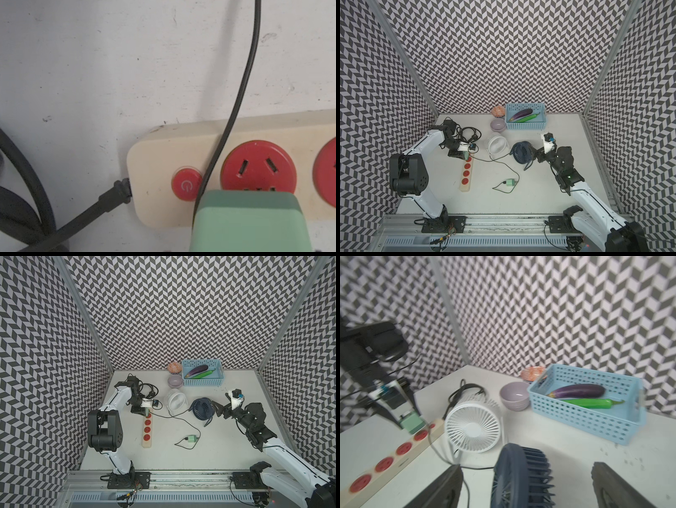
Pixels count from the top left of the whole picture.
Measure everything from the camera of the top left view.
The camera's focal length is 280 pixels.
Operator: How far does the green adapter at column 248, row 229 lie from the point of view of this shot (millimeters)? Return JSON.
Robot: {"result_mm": 88}
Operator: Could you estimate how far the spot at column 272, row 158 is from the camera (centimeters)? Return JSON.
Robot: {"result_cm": 12.4}
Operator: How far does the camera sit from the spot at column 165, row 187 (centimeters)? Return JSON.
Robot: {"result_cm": 14.6}
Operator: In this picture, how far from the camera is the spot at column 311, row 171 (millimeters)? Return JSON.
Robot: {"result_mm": 124}
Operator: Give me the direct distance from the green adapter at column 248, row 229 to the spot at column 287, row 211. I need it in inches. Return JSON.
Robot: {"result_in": 0.6}
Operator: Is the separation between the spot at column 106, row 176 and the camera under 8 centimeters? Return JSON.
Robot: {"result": false}
